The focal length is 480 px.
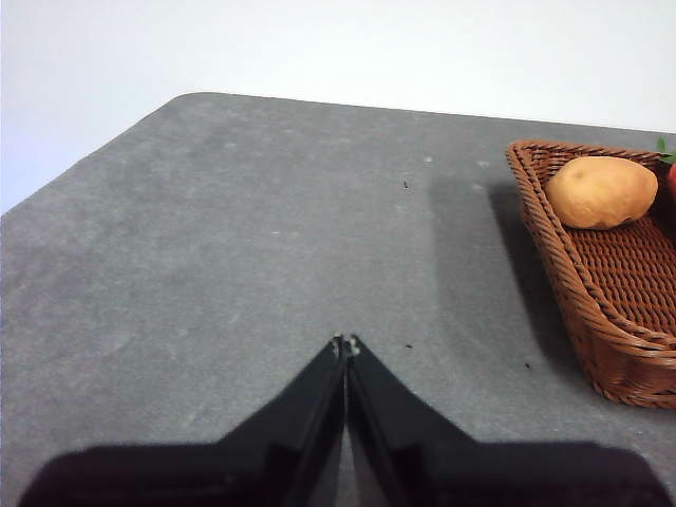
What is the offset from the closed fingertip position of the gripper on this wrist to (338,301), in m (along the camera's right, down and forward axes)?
(-0.005, 0.007, 0.213)

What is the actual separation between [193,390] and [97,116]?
67.5 centimetres

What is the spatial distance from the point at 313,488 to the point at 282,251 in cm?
31.7

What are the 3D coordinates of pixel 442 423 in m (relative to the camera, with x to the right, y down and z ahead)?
(0.017, 0.030, 0.086)

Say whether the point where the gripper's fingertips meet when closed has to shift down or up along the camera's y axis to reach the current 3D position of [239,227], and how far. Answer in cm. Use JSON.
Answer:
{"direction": "up", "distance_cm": 5.0}

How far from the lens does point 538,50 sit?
2.274 ft

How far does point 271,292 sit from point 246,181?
0.632ft

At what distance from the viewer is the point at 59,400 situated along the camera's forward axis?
25.9 centimetres

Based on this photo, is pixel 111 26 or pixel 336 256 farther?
pixel 111 26

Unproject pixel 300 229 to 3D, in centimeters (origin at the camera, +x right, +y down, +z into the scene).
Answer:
(-4.1, -2.2, 42.8)

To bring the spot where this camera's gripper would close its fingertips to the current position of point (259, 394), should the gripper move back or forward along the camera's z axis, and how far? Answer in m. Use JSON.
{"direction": "forward", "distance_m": 0.138}

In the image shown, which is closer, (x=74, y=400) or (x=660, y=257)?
(x=74, y=400)

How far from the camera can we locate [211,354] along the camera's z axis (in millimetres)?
294

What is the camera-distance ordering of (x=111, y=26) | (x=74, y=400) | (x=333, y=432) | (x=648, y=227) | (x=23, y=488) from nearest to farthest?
(x=333, y=432) → (x=23, y=488) → (x=74, y=400) → (x=648, y=227) → (x=111, y=26)

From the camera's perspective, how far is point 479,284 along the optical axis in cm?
37.4

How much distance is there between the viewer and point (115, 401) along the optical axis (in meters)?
0.261

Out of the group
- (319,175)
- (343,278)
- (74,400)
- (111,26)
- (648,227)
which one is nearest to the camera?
(74,400)

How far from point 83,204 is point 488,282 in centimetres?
36.3

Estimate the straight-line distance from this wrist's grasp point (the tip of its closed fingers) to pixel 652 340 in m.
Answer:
0.178

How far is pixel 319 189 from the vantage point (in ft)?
1.631

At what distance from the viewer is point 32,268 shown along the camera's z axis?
0.355 meters

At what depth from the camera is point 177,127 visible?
0.634 m

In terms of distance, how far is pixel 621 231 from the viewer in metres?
0.428

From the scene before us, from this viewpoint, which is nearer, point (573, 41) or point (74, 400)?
point (74, 400)

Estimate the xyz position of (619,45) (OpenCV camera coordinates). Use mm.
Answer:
(387, -295, 681)

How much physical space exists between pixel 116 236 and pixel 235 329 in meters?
0.158

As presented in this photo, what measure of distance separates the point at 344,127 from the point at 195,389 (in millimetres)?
480
